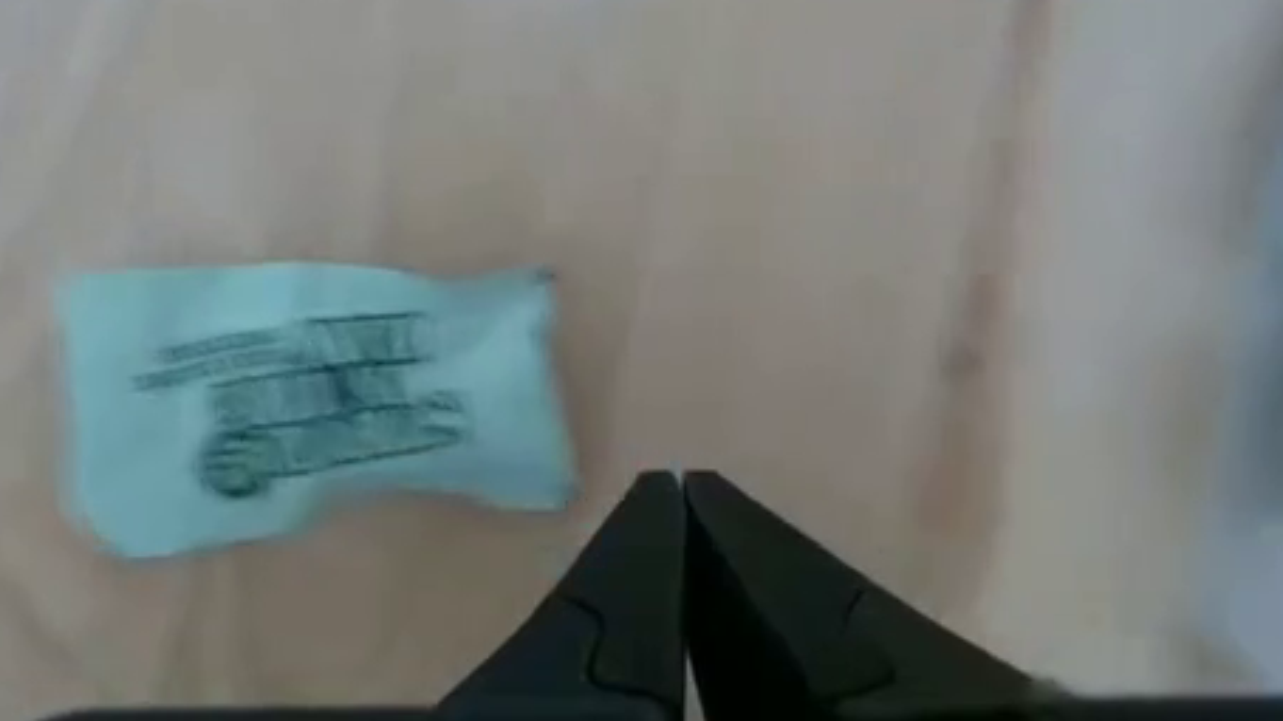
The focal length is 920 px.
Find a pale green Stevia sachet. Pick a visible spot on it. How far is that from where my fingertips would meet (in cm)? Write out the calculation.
Where the fingertips would meet: pixel (671, 500), depth ≈ 11.0 cm
Pale green Stevia sachet: pixel (286, 388), depth ≈ 11.7 cm
Ahead = object depth - fingertip depth = 11.7 - 11.0 = 0.7 cm
Right of the fingertips ≈ -4.9 cm
Down from the fingertips ≈ -1.3 cm
Total distance = √(ahead² + right² + down²) = √(0.7² + (-4.9)² + (-1.3)²) = 5.1 cm
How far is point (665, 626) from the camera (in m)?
0.068
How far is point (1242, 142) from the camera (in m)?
0.142
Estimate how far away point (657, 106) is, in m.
0.127
